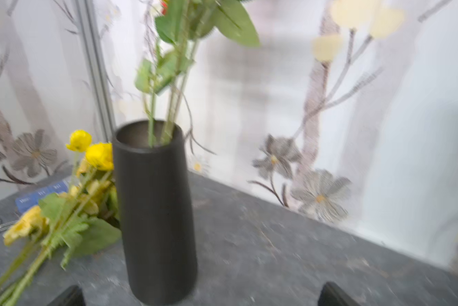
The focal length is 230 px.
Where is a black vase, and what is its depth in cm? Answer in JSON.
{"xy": [150, 169], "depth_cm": 21.1}
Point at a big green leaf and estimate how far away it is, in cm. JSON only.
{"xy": [233, 22], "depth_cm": 23.7}
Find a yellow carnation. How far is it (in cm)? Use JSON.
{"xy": [99, 153], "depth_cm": 42.0}
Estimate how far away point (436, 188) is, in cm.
34.1
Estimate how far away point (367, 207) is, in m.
0.398
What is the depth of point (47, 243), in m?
0.330
